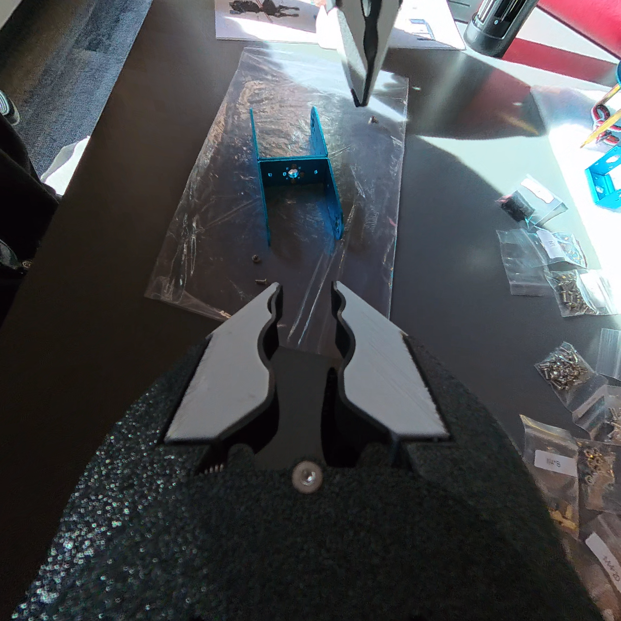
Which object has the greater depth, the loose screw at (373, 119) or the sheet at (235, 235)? loose screw
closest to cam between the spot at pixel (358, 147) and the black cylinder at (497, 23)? spot at pixel (358, 147)
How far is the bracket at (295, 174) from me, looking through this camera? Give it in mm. 211
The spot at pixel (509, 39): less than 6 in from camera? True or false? false
